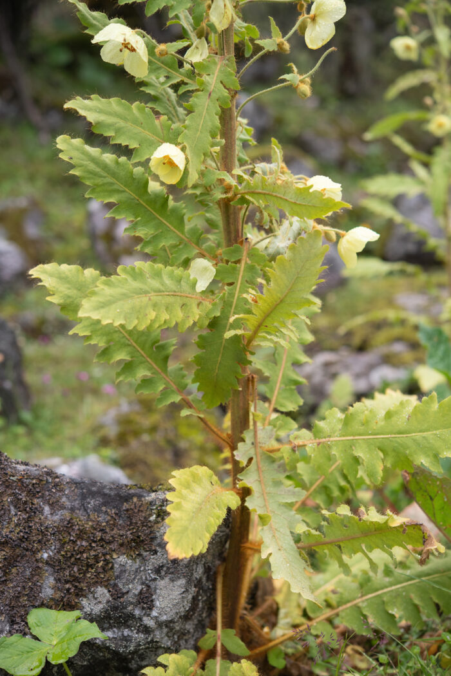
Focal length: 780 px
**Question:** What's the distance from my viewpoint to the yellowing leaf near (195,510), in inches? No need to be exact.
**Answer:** 35 inches

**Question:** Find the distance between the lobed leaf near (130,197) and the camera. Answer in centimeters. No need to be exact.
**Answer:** 97 centimeters

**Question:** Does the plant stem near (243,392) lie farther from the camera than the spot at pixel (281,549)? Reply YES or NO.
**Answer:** YES

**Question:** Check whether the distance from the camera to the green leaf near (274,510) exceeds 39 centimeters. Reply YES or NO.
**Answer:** YES

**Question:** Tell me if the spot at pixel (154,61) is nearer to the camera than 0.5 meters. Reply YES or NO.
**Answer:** NO

